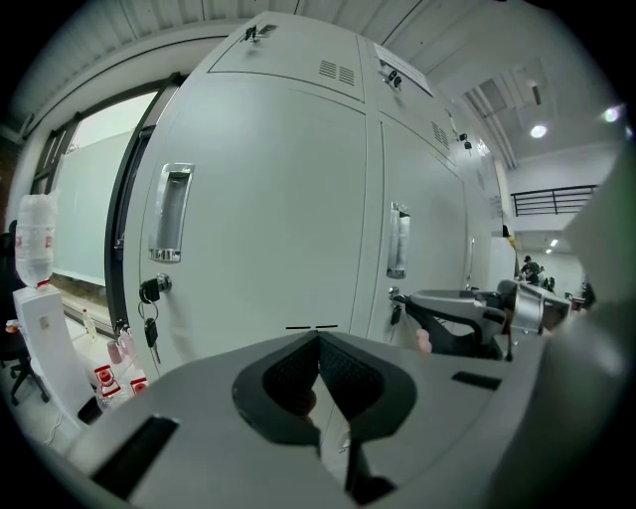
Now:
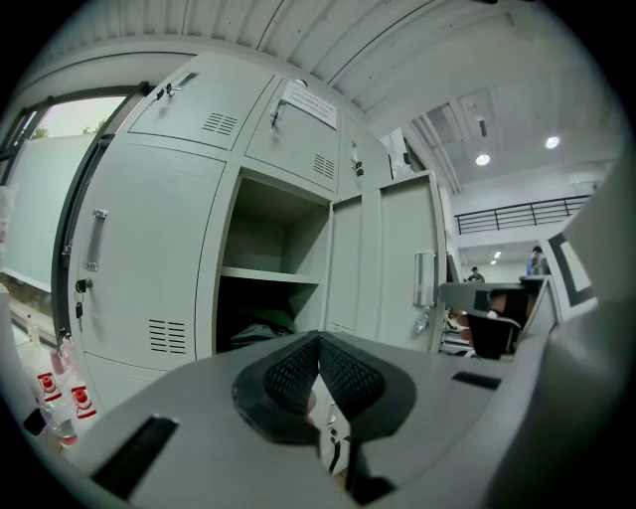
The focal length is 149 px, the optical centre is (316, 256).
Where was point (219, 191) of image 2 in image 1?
[368, 145]
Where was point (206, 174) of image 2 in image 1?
[347, 123]
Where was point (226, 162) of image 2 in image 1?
[364, 114]
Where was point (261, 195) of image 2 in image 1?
hidden
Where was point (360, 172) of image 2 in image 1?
[468, 145]
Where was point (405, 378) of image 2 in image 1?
on the gripper
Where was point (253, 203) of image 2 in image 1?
hidden
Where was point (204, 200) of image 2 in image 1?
[355, 153]
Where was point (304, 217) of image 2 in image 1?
hidden
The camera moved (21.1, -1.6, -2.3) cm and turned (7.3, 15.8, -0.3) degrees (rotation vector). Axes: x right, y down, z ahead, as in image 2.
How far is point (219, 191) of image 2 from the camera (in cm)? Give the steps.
In image 1: (368, 145)
Lens distortion: too large to triangulate
Depth by eye ≈ 24.9 cm
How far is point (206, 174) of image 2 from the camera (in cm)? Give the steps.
In image 1: (347, 123)
Lens distortion: too large to triangulate
Depth by eye ≈ 23.4 cm
